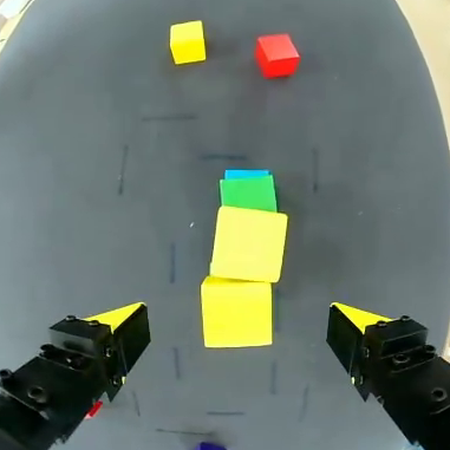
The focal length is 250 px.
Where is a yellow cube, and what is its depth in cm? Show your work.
Position in the image: (235, 307)
Edges: (202, 311), (271, 311)
Size in the image = 271 - 202 = 69 px
Real size ≈ 3.0 cm
Distance from the camera = focal length × real size / size in the image = 250 × 3.0 / 69 = 10.9 cm
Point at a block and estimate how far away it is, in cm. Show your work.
Position in the image: (248, 242)
Edges: (244, 279), (253, 209)
Size in the image = √((253 - 244)² + (279 - 209)²) = 71 px
Real size ≈ 3.0 cm
Distance from the camera = focal length × real size / size in the image = 250 × 3.0 / 71 = 10.6 cm
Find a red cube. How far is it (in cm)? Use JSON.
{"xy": [278, 57], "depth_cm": 17.9}
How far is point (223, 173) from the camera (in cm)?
19.8
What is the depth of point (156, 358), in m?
0.182
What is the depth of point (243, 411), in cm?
18.3
